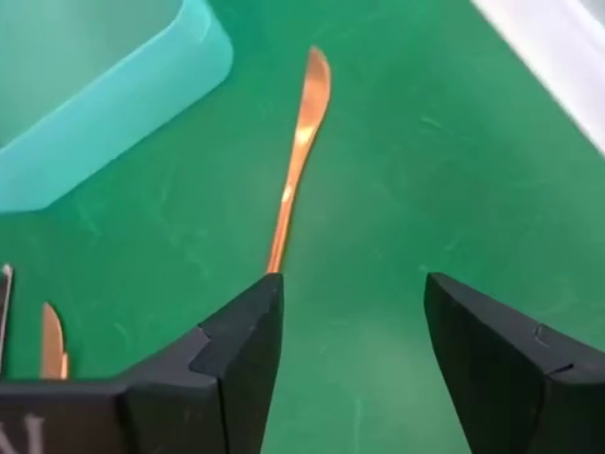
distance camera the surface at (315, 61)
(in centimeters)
I'd estimate 22.7 cm.

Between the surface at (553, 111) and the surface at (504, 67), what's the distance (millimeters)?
Close to 33 mm.

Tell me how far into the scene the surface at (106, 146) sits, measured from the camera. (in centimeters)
Somewhere near 23.8 cm.

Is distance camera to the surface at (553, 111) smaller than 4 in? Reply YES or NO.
NO

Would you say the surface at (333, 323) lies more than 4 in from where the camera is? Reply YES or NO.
YES

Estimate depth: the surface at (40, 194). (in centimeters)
I'd estimate 25.1 cm.

